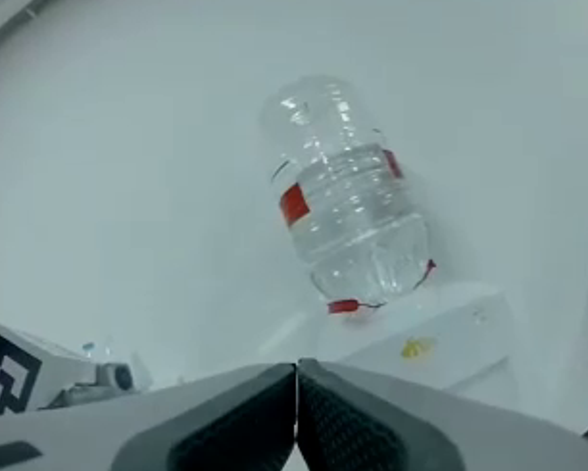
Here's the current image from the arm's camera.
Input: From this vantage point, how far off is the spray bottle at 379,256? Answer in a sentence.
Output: This image doesn't seem to have a spray bottle in it.
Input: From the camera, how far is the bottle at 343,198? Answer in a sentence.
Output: Relative to the camera, the bottle at 343,198 sits at a depth of 459 mm.
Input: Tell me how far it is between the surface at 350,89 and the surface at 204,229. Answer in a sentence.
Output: The Euclidean distance from the surface at 350,89 to the surface at 204,229 measures 515 mm.
